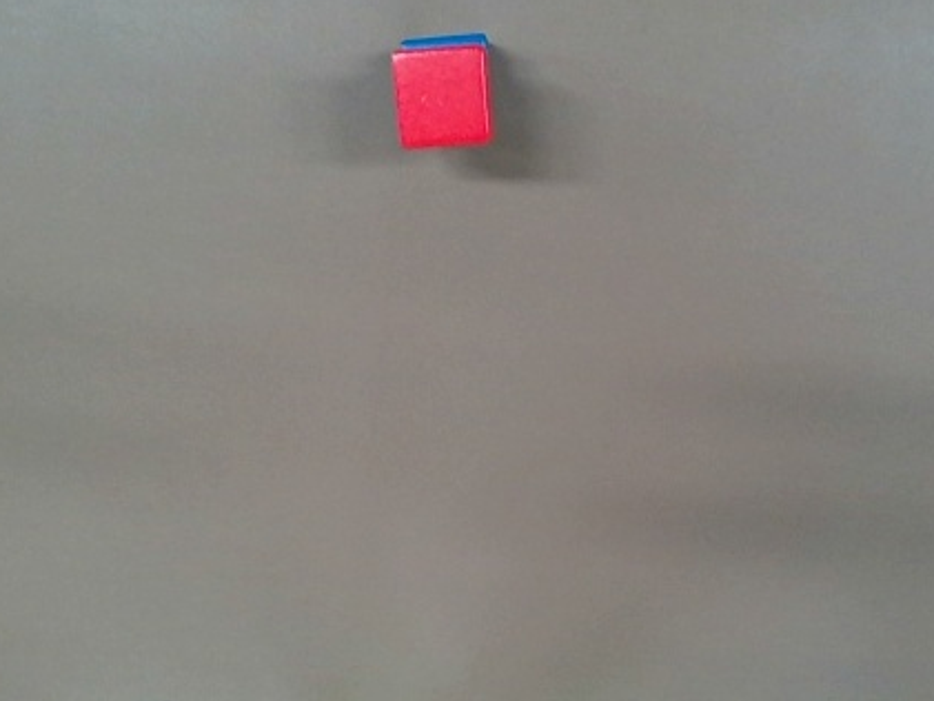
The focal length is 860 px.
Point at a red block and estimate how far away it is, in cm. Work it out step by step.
Location: (442, 96)
Edge pixels: (439, 49), (446, 144)
Span in the image = sqrt((446 - 439)^2 + (144 - 49)^2) = 95 px
Actual span ≈ 4.8 cm
Depth = focal length * actual span / span in the image = 860 * 4.8 / 95 = 43.5 cm
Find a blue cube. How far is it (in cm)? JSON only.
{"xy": [442, 41], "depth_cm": 48.4}
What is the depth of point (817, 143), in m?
0.55
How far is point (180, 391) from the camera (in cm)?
60.9
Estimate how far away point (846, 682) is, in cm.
67.5
